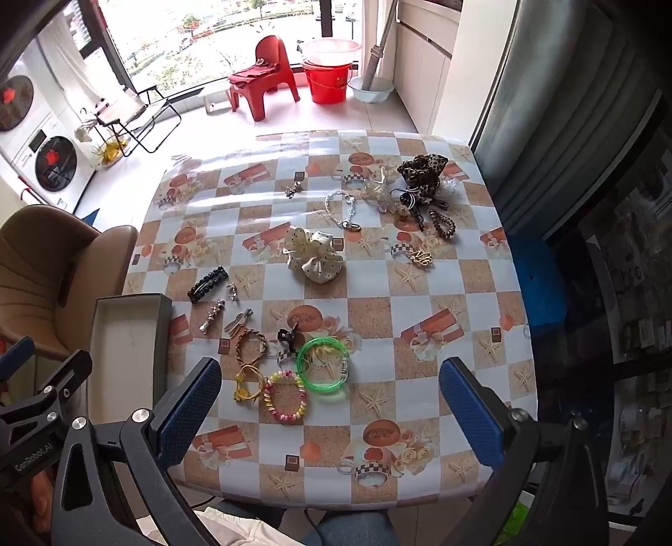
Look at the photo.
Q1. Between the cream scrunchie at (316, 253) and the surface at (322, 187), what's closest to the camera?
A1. The cream scrunchie at (316, 253)

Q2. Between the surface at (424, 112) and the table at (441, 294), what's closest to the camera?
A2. The table at (441, 294)

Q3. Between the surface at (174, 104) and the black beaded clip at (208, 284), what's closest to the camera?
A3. The black beaded clip at (208, 284)

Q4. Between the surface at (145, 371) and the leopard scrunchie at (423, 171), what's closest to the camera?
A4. The surface at (145, 371)

